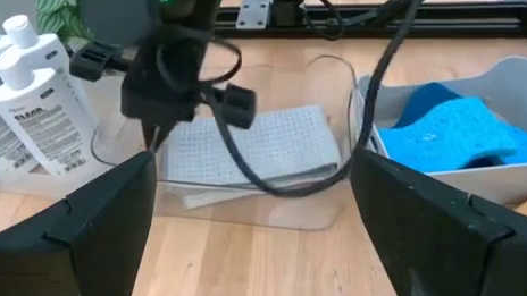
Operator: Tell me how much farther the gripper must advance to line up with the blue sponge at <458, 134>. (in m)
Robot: 0.225 metres
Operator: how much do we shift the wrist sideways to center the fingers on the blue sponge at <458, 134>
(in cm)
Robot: right by 22.3 centimetres
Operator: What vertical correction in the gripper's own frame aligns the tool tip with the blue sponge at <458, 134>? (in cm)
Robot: down by 9.9 centimetres
